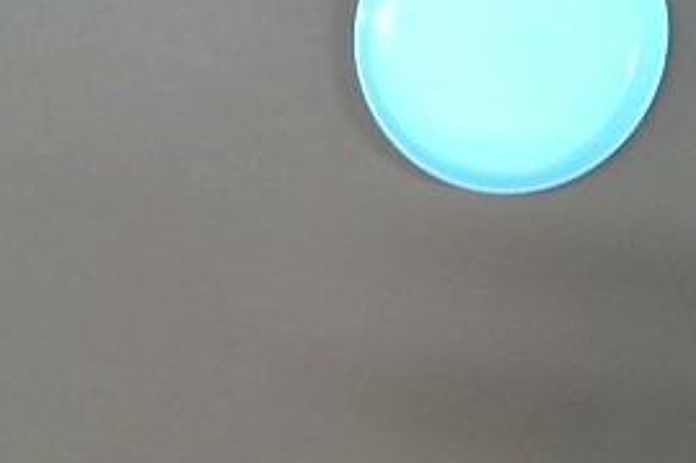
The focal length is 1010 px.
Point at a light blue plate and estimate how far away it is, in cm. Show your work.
Position in the image: (513, 19)
Edge pixels: (355, 34), (666, 34)
Size in pixels = 666 - 355 = 311 px
Physical size ≈ 18.5 cm
Distance = focal length * physical size / size in pixels = 1010 * 18.5 / 311 = 60.1 cm
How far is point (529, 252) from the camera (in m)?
0.638
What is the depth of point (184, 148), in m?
0.643
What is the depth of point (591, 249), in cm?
63.4
